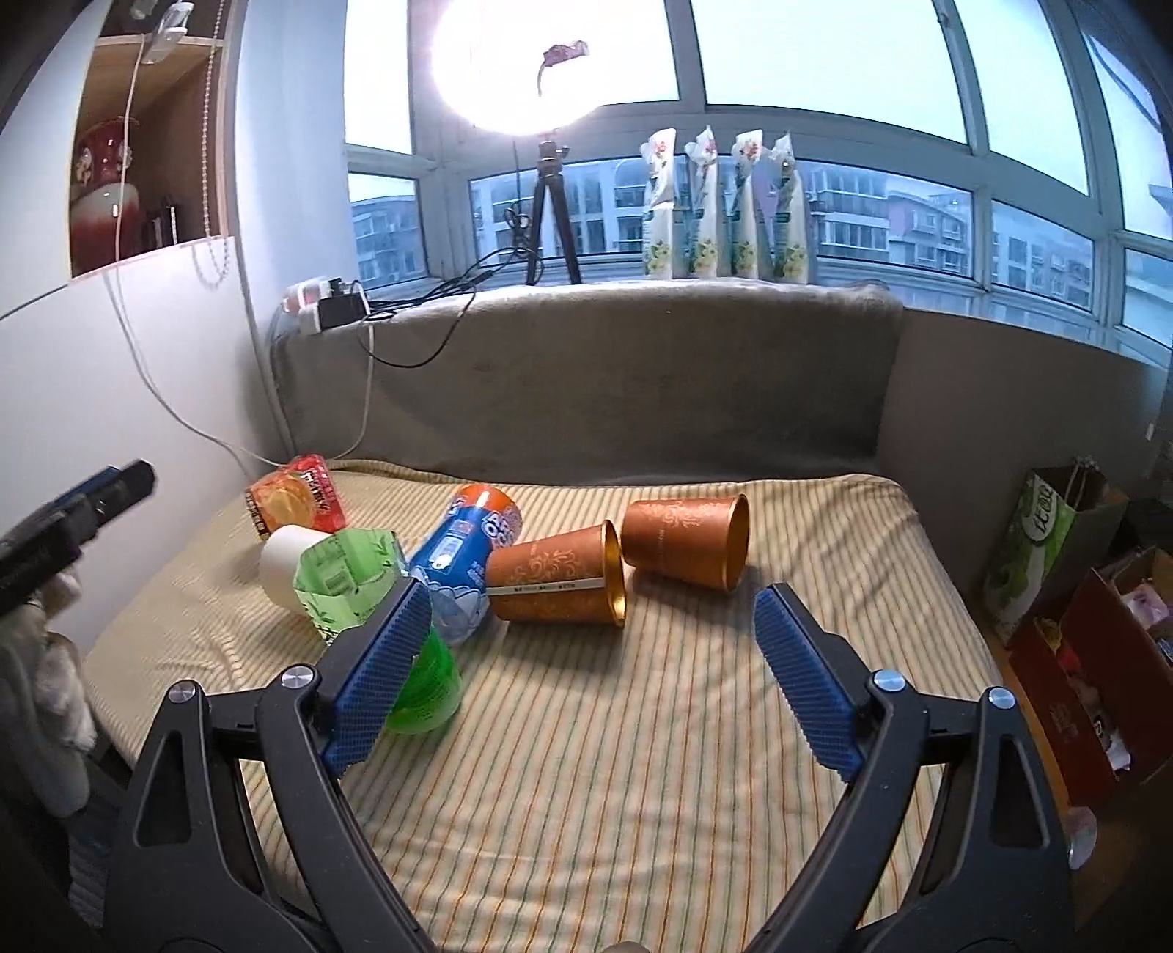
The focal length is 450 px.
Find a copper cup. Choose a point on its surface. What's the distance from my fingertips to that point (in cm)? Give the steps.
Where the fingertips would meet: at (591, 590), depth ~ 12.9 cm
Copper cup: at (694, 541), depth ~ 29.5 cm
Ahead = object depth - fingertip depth = 29.5 - 12.9 = 16.6 cm
Right of the fingertips ~ 7.0 cm
Down from the fingertips ~ 1.5 cm
Distance = sqrt(ahead**2 + right**2 + down**2) = sqrt(16.6**2 + 7.0**2 + 1.5**2) = 18.1 cm
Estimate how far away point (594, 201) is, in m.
1.11
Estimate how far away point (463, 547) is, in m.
0.30
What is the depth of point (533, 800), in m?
0.19
